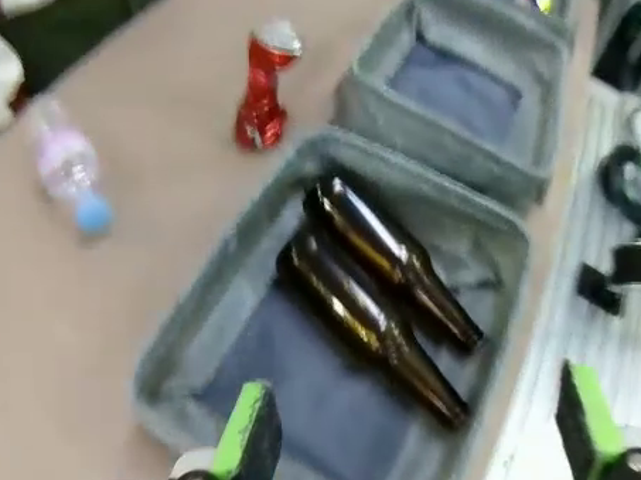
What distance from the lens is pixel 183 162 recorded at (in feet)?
1.65

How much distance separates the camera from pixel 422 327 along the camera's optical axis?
0.43m

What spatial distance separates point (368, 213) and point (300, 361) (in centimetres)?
13.4

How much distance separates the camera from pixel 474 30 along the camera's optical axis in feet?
2.08

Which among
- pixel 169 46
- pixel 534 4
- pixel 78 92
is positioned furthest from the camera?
pixel 534 4

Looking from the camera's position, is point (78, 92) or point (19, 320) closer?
point (19, 320)

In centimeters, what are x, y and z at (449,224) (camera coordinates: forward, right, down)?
(45.7, 11.7, -1.4)

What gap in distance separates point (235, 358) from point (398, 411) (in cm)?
13.6

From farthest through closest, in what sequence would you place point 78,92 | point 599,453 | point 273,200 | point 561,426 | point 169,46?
point 169,46 → point 78,92 → point 273,200 → point 561,426 → point 599,453

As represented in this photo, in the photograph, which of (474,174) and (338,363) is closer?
(338,363)

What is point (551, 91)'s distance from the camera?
0.58m

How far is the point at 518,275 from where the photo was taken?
1.312 ft

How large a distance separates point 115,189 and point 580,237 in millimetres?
641

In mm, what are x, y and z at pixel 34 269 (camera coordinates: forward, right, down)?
(419, -262, 26)

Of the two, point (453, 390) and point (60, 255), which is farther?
point (60, 255)

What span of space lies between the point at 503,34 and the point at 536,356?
0.42m

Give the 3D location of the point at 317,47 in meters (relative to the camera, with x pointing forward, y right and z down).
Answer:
(0.632, -0.004, -0.249)

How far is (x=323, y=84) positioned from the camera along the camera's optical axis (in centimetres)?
59.4

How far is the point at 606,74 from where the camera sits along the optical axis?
6.415ft

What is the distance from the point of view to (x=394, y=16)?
54.6 centimetres

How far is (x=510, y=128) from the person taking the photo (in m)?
0.59

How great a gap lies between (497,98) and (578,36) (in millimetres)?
315

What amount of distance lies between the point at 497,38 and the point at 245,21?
34.0 cm
